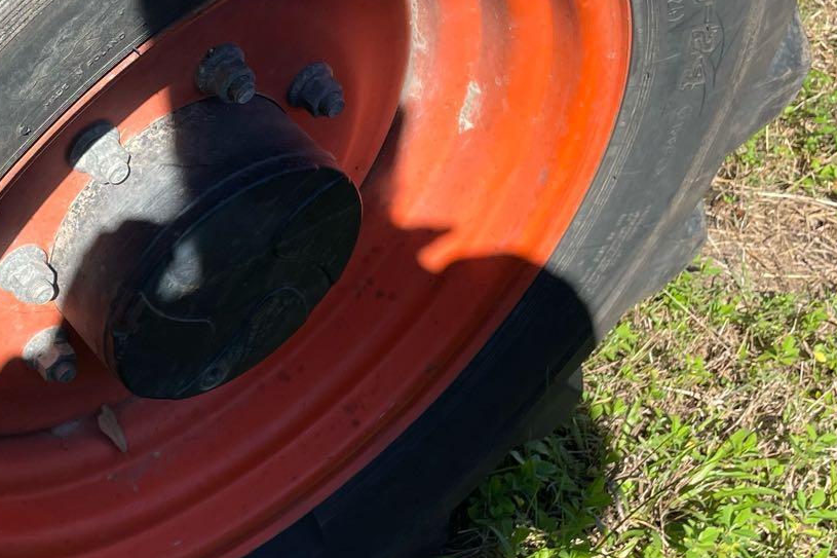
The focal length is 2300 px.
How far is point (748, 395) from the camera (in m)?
1.583
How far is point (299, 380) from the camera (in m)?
1.405
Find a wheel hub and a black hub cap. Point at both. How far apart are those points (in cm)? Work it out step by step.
Wheel hub: at (234, 269), depth ≈ 120.7 cm
Black hub cap: at (203, 245), depth ≈ 119.7 cm
Difference in the image plane ≈ 2.1 cm
Depth difference = 120.7 - 119.7 = 1.0 cm
Distance = √(difference in the image plane² + depth difference²) = √(2.1² + 1.0²) = 2.3 cm
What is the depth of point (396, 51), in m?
1.328
